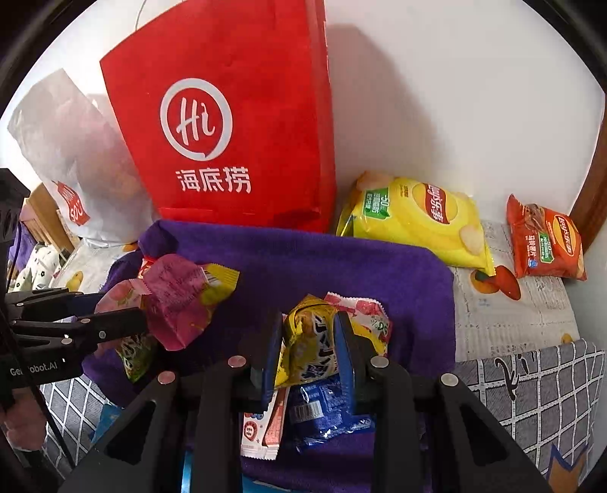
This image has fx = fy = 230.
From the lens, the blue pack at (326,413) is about 131mm away.
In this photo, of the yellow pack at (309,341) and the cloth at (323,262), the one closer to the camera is the yellow pack.
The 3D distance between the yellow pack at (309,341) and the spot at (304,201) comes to 135mm.
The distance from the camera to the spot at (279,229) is 232mm.
